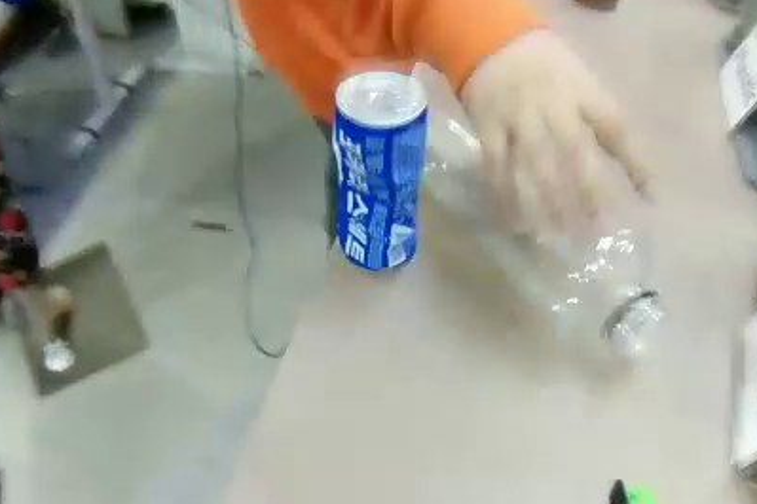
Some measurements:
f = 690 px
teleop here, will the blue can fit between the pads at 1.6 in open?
no
